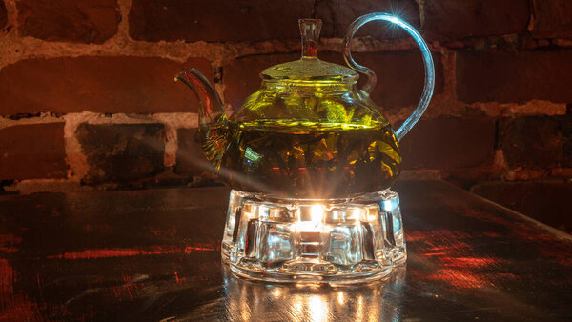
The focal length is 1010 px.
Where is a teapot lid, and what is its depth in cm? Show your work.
Location: (310, 61)
Opposite edges: (264, 70), (358, 75)
Size in pixels = sqrt((358 - 264)^2 + (75 - 70)^2) = 94 px
Real size: about 6.6 cm
Distance from the camera = focal length * real size / size in pixels = 1010 * 6.6 / 94 = 70.9 cm
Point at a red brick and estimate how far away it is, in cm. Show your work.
Location: (385, 67)
Opposite edges: (223, 74), (442, 76)
Size in pixels = sqrt((442 - 223)^2 + (76 - 74)^2) = 219 px
Real size: about 23.4 cm
Distance from the camera = focal length * real size / size in pixels = 1010 * 23.4 / 219 = 107.9 cm
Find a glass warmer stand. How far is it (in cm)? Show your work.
Location: (314, 237)
Opposite edges: (224, 237), (403, 237)
Size in pixels = 403 - 224 = 179 px
Real size: about 12.2 cm
Distance from the camera = focal length * real size / size in pixels = 1010 * 12.2 / 179 = 68.8 cm
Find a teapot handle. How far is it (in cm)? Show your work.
Location: (375, 78)
Opposite edges: (362, 15), (422, 114)
Size in pixels = sqrt((422 - 362)^2 + (114 - 15)^2) = 116 px
Real size: about 8.5 cm
Distance from the camera = focal length * real size / size in pixels = 1010 * 8.5 / 116 = 74.0 cm
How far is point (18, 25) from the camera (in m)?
1.00
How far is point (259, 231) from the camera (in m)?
0.70
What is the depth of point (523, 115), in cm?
112.4
